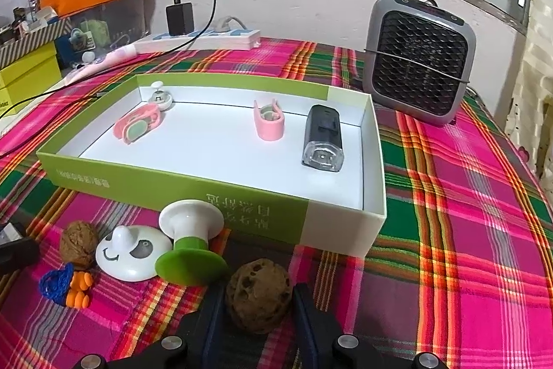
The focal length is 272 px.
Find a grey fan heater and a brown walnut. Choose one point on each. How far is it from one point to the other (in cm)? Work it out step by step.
Grey fan heater: pixel (419, 59), depth ~ 19.7 cm
Brown walnut: pixel (259, 296), depth ~ 10.4 cm
Difference in the image plane ~ 24.9 cm
Depth difference = 19.7 - 10.4 = 9.3 cm
Total distance = sqrt(difference in the image plane**2 + depth difference**2) = sqrt(24.9**2 + 9.3**2) = 26.6 cm
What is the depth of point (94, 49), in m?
0.45
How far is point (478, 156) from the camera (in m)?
0.21
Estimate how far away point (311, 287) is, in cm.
13.2
